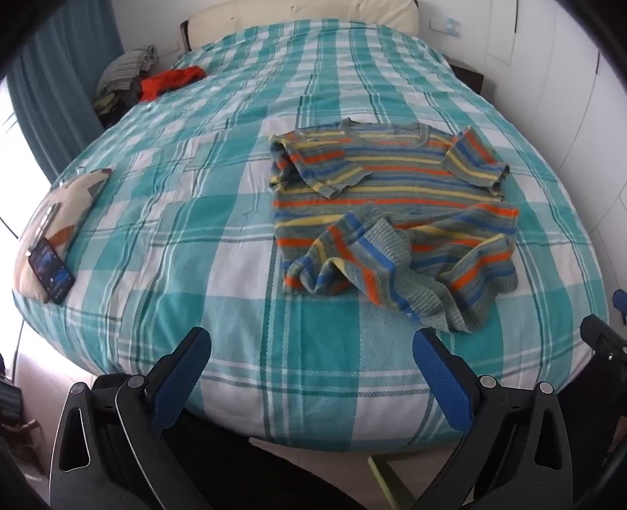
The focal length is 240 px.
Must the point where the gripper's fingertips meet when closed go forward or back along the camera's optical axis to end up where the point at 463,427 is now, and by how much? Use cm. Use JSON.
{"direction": "back", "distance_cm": 7.7}

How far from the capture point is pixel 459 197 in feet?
1.013

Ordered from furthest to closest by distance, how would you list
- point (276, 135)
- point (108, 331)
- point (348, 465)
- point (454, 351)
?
point (348, 465) → point (276, 135) → point (108, 331) → point (454, 351)

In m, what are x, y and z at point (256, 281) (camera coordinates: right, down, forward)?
(-0.059, 0.024, 0.264)

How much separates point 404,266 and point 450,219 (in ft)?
0.334

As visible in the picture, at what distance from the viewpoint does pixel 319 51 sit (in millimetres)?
919

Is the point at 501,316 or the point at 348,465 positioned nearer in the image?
the point at 501,316

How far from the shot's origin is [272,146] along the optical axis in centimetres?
31.1

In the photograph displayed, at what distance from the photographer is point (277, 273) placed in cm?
26.6

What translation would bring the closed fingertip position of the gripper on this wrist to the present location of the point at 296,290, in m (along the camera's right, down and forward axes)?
(-0.013, -0.003, 0.122)

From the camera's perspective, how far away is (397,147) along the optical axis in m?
0.378

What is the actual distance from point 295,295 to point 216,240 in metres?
0.136

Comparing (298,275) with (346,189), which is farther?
(346,189)

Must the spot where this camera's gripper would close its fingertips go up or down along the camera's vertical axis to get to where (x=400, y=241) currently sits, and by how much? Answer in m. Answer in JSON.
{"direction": "up", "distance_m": 0.053}

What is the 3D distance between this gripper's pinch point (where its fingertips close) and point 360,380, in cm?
11.9

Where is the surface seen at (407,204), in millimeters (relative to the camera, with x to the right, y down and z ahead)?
(133, -75, 304)

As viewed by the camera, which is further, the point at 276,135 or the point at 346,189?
the point at 276,135

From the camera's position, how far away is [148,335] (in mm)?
239

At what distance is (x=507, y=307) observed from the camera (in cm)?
21.4

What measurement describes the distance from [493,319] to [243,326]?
0.279 meters

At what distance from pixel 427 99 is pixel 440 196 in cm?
41.7

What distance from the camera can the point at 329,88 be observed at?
0.560m

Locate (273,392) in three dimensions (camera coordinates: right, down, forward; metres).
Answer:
(-0.035, 0.132, 0.213)

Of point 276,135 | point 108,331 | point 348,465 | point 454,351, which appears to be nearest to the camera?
point 454,351

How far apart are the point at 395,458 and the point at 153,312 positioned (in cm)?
62.2

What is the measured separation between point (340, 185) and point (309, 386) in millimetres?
258

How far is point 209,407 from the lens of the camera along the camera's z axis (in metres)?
0.221
